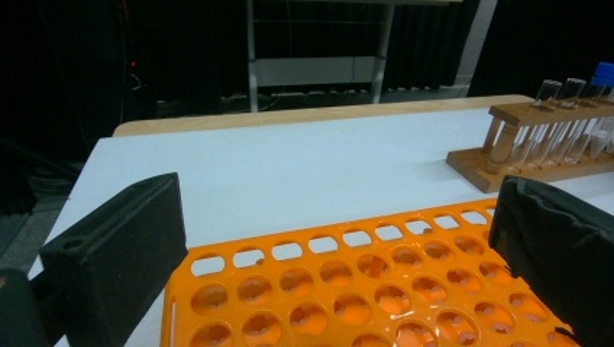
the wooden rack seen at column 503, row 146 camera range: 0.319 metres
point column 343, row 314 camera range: 0.161 metres
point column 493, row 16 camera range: 1.411 metres
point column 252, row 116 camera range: 0.521 metres
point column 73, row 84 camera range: 1.172 metres
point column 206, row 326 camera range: 0.147 metres
